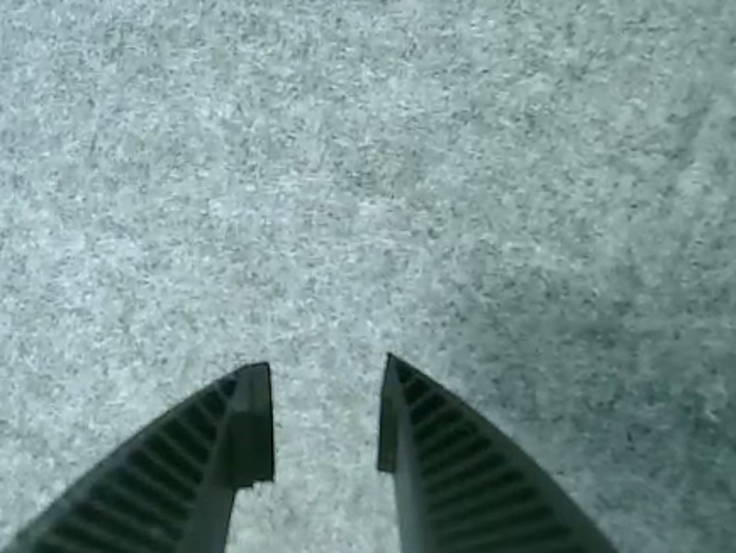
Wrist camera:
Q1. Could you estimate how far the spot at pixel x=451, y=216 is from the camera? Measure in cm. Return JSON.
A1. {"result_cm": 18.3}

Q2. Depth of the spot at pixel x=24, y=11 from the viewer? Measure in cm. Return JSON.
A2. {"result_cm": 21.3}

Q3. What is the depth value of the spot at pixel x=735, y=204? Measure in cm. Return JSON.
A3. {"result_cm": 17.1}

